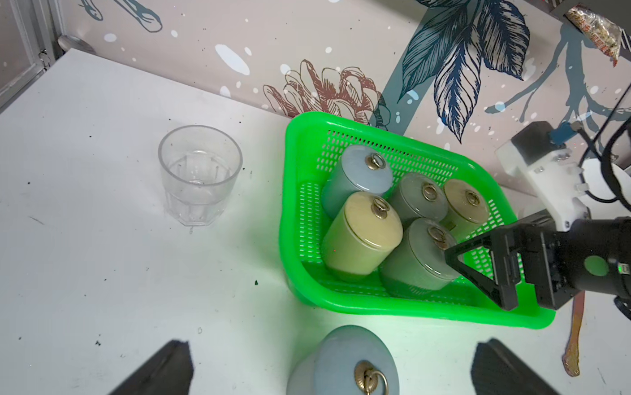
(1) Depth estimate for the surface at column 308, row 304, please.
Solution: 36.6 centimeters
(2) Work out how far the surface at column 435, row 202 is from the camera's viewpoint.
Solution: 39.8 centimeters
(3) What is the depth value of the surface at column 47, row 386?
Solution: 26.0 centimeters
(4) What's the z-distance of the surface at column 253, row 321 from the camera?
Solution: 33.7 centimeters
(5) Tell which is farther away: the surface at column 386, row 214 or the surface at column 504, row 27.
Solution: The surface at column 504, row 27
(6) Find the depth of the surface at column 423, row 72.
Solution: 53.0 centimeters
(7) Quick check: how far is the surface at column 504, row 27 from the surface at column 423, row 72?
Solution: 14.3 centimeters
